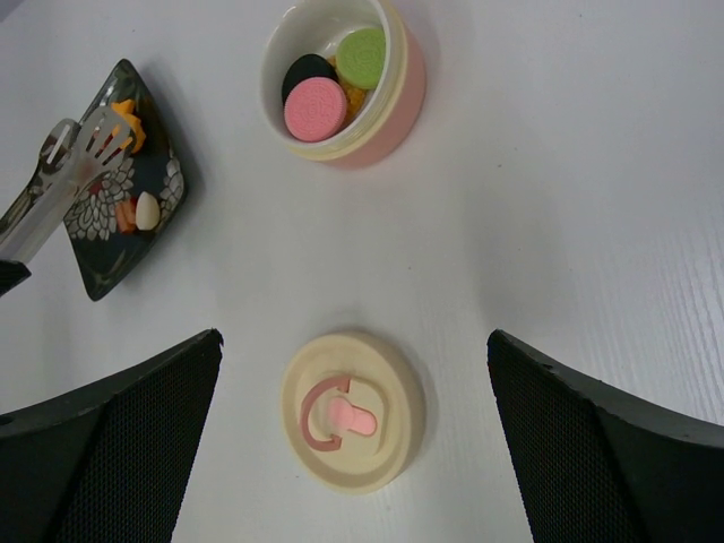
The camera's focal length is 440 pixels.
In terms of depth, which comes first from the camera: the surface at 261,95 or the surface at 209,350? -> Closer: the surface at 209,350
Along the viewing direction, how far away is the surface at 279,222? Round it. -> I'd say 15 in.
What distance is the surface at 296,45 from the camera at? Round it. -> That's 13 in.
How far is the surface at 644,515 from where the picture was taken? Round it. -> I'd estimate 3 in.
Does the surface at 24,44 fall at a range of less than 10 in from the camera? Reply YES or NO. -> NO
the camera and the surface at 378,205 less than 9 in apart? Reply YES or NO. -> NO
